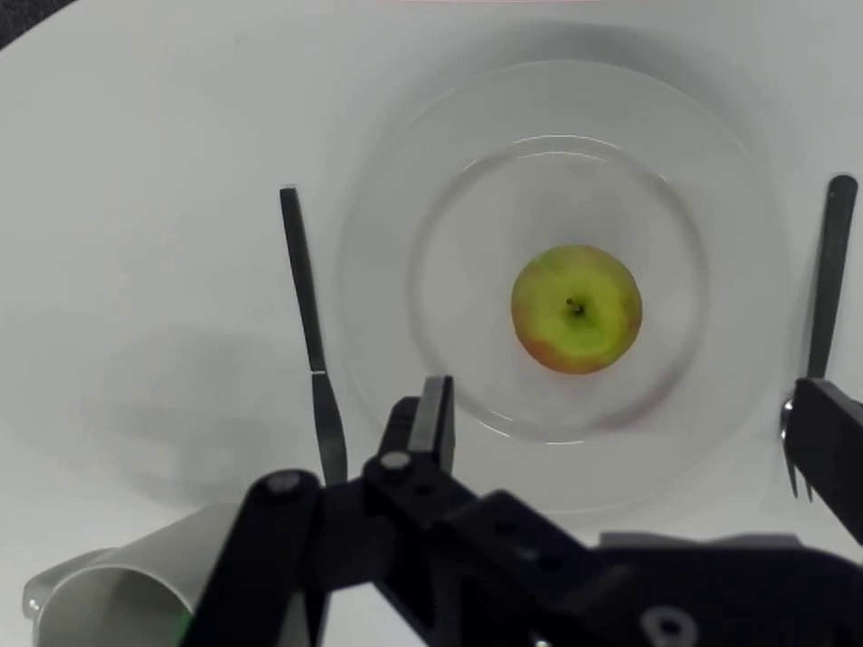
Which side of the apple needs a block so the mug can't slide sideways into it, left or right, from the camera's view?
left
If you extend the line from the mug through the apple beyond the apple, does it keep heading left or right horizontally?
right
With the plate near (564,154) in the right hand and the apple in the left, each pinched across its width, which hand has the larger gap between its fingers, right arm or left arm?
right arm
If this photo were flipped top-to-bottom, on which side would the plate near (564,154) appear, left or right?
right
